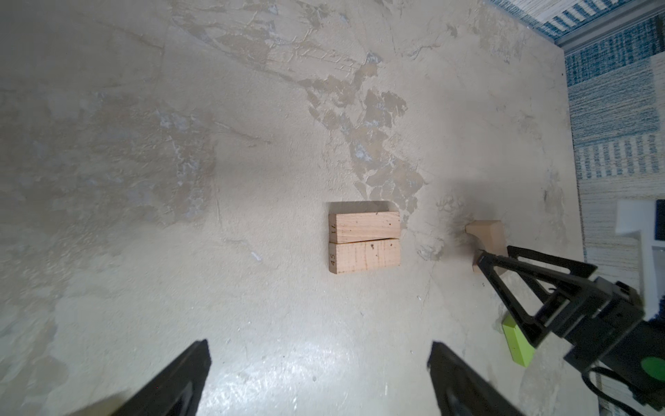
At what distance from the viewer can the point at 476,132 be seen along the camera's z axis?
13.12 inches

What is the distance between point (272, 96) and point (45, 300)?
19.5 cm

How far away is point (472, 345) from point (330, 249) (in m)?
0.242

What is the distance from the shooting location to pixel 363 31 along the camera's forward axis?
25.3 cm

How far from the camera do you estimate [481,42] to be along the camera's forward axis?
356 millimetres

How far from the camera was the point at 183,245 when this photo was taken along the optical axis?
167mm

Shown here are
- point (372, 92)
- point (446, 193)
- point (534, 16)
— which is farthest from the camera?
point (534, 16)

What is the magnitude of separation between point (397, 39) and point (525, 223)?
33.7 centimetres

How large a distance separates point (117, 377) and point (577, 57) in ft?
2.900

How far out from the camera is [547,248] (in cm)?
40.3

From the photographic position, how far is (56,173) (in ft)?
0.461

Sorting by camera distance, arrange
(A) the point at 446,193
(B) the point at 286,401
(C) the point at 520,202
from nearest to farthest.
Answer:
(B) the point at 286,401 → (A) the point at 446,193 → (C) the point at 520,202

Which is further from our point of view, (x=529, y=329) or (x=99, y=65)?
(x=529, y=329)

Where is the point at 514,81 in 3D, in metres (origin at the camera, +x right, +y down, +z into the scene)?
(0.329, -0.188, 0.391)

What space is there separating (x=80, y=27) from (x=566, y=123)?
0.736 metres

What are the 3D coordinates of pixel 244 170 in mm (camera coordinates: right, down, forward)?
(-60, -23, 188)

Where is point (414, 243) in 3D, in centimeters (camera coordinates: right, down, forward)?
(10.8, 4.5, 26.5)

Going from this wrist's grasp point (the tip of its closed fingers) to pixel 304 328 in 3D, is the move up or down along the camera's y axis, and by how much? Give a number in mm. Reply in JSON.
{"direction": "down", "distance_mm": 52}

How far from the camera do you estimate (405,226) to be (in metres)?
0.260

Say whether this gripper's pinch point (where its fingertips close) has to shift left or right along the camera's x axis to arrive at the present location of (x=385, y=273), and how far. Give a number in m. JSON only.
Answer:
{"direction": "right", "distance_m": 0.070}

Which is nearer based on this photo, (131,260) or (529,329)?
(131,260)

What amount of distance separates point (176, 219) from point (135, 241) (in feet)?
0.087

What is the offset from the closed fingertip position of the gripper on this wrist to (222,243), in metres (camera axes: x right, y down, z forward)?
(-0.073, -0.021, 0.084)

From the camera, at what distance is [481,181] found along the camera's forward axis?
0.331m

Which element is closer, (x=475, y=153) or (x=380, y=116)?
(x=380, y=116)

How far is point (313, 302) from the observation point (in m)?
0.207

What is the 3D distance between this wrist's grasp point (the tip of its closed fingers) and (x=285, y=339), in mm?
118
